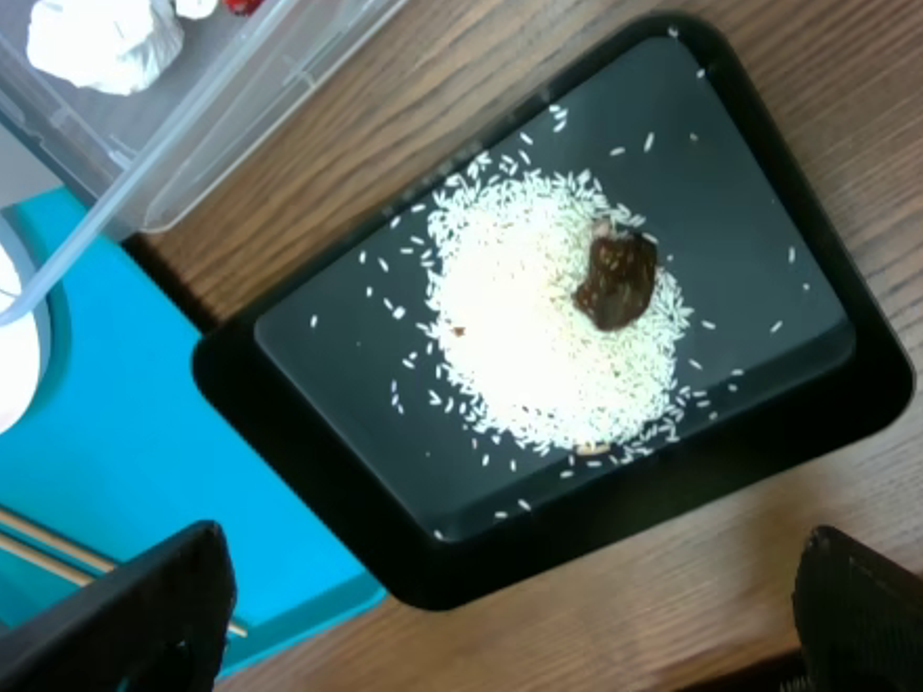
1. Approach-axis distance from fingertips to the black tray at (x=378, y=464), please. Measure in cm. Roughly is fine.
23 cm
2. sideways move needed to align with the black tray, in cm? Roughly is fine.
Left 7 cm
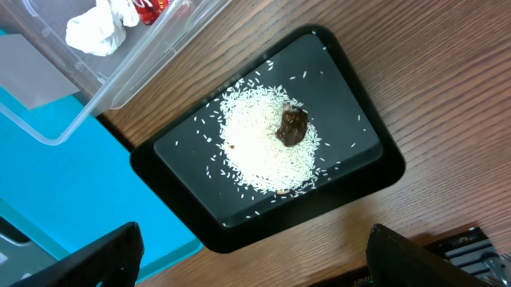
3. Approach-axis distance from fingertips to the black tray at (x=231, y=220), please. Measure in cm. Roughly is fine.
23 cm
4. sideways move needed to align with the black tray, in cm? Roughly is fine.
Left 3 cm
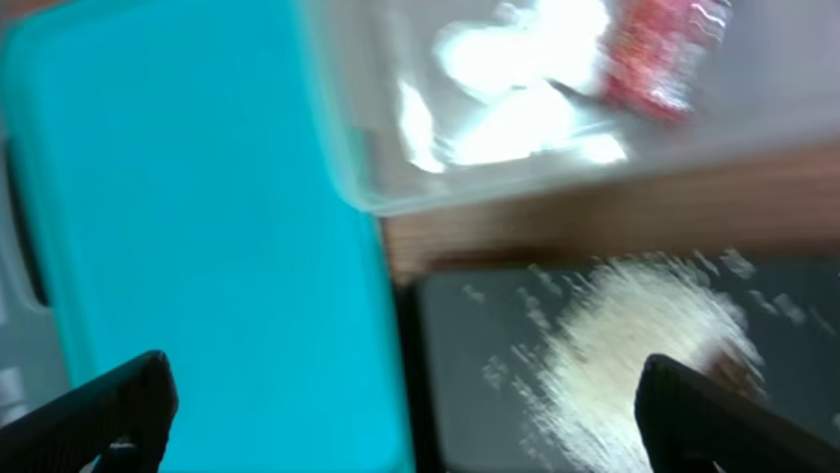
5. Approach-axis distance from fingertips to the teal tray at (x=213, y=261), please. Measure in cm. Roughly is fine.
26 cm
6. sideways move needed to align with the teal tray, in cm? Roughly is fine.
Left 15 cm
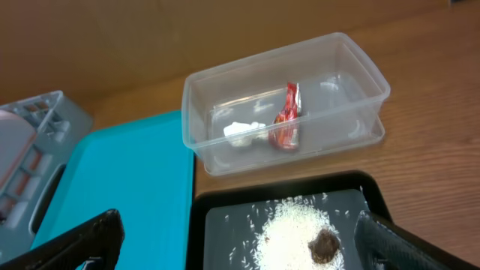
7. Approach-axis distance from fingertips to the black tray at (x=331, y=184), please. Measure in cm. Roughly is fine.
23 cm
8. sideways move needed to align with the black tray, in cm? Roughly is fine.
Right 14 cm
